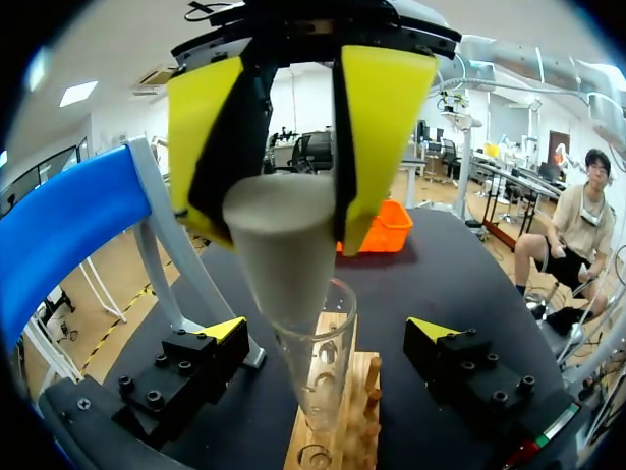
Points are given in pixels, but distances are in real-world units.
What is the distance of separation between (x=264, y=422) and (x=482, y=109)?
6.390 m

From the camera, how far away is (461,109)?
5.012ft

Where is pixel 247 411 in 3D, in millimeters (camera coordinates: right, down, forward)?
(-77, 196, 174)

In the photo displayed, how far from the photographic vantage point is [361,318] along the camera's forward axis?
28.9 cm

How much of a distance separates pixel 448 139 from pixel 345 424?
5207 mm

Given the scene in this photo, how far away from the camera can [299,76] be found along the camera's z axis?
4077 mm

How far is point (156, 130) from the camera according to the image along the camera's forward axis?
3.665 metres

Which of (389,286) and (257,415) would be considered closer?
(257,415)

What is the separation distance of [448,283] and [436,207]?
2260 mm

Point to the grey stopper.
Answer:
[279,252]

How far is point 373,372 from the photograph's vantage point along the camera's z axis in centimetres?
15.9

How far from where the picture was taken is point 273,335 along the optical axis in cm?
27.6

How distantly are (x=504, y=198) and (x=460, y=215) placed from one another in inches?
83.70

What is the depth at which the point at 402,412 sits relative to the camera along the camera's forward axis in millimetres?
158

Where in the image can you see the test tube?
(320, 365)

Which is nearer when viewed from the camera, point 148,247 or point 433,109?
point 148,247

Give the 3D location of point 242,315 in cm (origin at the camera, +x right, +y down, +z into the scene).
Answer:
(-11.1, 12.5, 30.9)

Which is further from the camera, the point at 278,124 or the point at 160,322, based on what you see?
the point at 278,124

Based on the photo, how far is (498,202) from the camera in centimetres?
279.4
